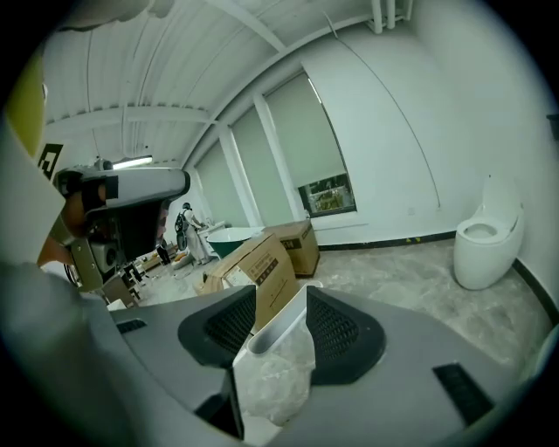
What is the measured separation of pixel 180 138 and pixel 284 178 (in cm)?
249.7

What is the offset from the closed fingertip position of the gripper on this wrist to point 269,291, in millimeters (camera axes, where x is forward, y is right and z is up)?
(669, -59, -375)

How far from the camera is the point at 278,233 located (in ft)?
4.747

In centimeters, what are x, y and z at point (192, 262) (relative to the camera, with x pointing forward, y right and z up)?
(321.1, -242.9, -109.1)

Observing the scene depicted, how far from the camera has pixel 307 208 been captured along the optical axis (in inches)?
80.45

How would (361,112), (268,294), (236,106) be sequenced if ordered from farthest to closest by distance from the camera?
(236,106)
(361,112)
(268,294)

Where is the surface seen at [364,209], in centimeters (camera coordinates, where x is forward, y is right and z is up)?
(134.7, 95.9, 15.0)

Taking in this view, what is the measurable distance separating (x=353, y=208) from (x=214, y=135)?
283.0cm

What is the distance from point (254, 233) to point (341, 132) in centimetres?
154.9

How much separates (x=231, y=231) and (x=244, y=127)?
74.76 inches

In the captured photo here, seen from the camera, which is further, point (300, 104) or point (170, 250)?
point (170, 250)

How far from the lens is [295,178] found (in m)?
1.788

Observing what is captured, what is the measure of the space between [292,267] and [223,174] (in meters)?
2.440

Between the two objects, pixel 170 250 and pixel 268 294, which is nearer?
pixel 268 294

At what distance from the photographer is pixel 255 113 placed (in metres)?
1.745

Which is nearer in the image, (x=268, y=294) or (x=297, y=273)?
(x=268, y=294)

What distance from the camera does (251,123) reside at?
6.095ft

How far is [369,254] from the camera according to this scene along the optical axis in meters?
1.319

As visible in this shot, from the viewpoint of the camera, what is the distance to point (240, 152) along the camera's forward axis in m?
2.173

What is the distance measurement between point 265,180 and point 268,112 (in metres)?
1.063

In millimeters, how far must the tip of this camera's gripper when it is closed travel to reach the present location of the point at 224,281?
642

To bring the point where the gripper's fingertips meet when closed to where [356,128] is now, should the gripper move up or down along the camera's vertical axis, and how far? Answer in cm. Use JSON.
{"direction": "up", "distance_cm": 104.3}

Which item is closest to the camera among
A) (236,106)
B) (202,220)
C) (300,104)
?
(300,104)

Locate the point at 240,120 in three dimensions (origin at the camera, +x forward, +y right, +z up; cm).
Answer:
(194.0, -69.3, 180.6)

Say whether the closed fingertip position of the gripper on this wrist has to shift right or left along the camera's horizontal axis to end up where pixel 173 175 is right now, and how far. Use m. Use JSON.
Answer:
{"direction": "left", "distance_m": 0.091}

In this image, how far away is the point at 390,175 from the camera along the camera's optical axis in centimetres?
107.7

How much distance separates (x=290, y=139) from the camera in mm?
1625
